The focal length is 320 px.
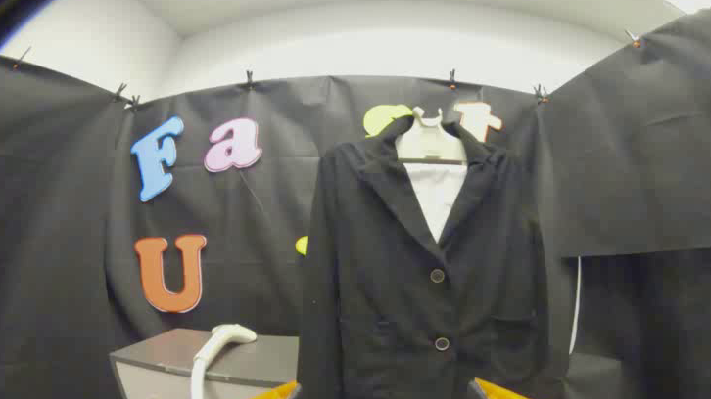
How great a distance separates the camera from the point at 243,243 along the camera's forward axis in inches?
37.24

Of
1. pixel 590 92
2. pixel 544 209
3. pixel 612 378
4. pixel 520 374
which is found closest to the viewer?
pixel 520 374

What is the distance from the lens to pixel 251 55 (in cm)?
117.7

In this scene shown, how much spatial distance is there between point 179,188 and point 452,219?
2.987ft

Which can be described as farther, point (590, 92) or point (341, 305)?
point (590, 92)

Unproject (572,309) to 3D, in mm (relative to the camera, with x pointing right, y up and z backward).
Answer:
(775, -414, -862)

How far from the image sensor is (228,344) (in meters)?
0.635

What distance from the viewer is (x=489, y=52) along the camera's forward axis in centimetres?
120.7

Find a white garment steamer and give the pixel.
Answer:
(226, 337)

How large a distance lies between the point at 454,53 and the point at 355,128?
0.649 meters

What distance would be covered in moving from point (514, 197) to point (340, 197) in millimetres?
318

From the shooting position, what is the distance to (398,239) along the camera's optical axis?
0.498 meters

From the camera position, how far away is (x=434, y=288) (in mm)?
465

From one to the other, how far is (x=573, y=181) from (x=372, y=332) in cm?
92.5

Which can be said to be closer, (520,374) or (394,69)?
(520,374)

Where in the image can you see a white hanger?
(430, 142)

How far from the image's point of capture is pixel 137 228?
94.0 cm

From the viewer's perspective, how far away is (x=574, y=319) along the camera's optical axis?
33.51 inches

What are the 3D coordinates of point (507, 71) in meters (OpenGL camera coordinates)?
(0.642, 0.705, -1.193)

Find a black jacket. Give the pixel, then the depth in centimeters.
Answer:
[425, 288], 46.5 centimeters
